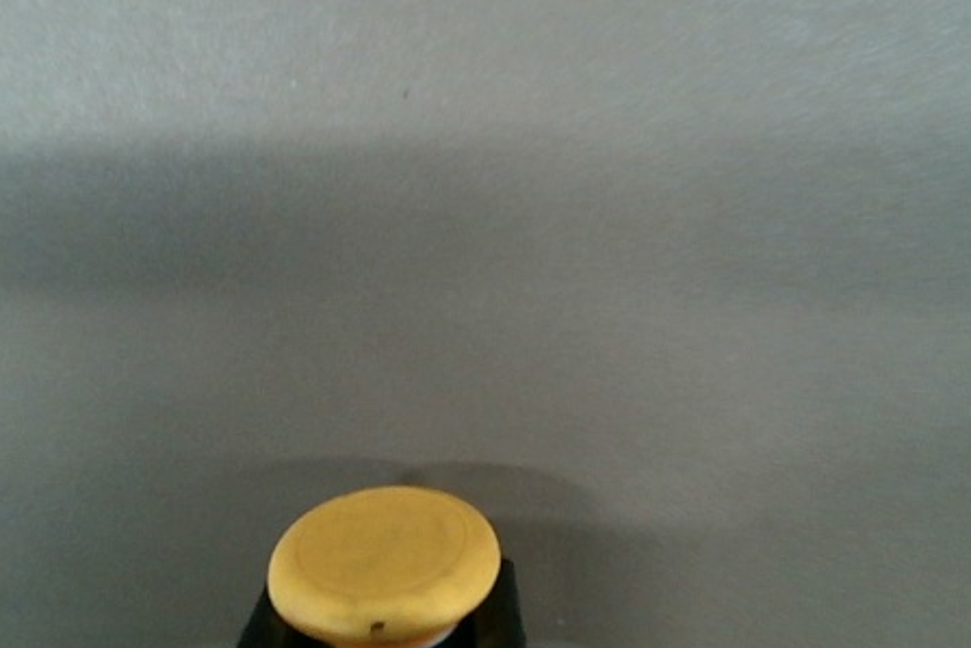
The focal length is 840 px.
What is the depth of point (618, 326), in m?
0.160
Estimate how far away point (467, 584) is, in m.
0.131
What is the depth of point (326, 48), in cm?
15.9
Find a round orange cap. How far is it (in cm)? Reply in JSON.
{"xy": [386, 566], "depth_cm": 13.6}
